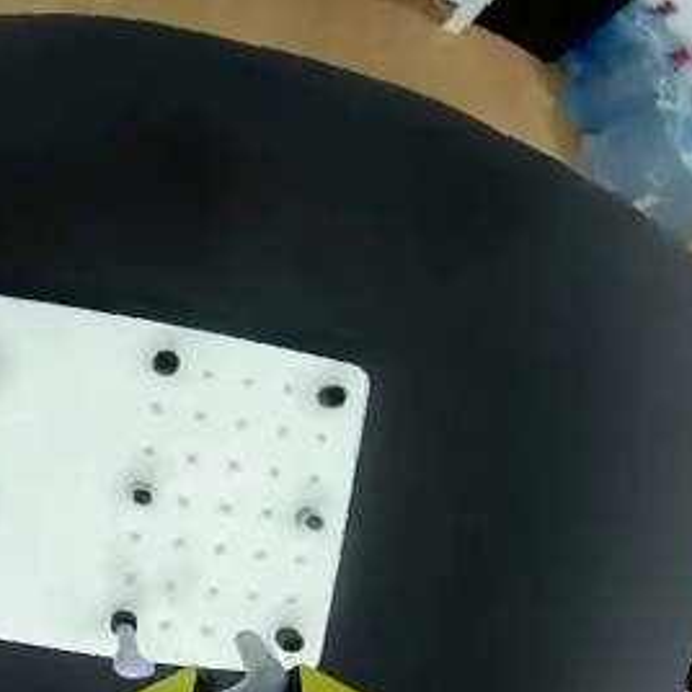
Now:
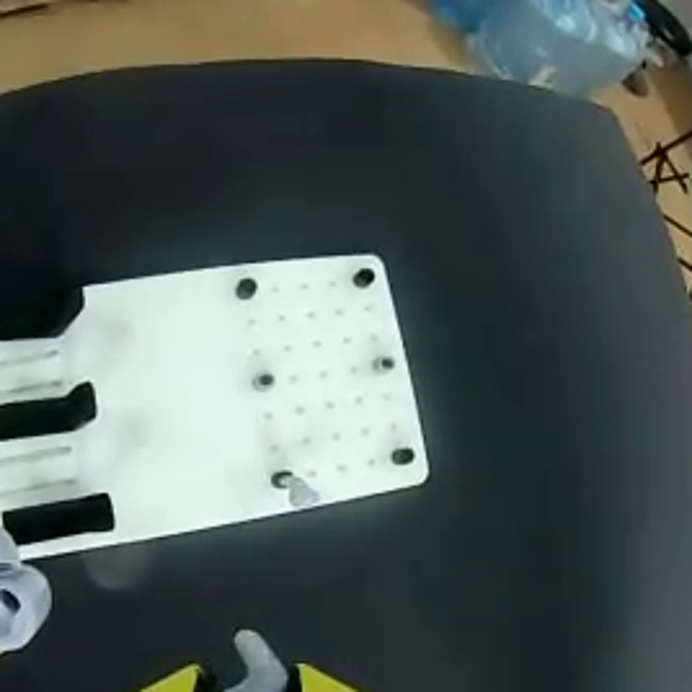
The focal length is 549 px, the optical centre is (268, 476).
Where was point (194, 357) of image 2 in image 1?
[68, 432]
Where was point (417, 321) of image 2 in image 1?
[379, 470]
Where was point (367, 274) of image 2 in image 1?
[339, 394]
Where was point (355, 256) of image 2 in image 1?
[332, 363]
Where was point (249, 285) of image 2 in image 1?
[170, 359]
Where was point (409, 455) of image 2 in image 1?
[298, 640]
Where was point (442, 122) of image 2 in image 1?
[522, 221]
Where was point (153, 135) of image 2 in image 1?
[145, 117]
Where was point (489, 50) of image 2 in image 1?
[603, 157]
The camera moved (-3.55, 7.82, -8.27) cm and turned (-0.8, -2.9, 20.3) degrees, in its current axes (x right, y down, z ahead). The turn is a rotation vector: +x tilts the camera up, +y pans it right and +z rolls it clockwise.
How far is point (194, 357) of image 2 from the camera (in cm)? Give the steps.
In image 1: (68, 432)
Lens distortion: too large to triangulate
Depth by eye ≈ 32.1 cm
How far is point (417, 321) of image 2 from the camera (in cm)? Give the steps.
In image 1: (379, 470)
Lens distortion: too large to triangulate
Depth by eye ≈ 35.6 cm
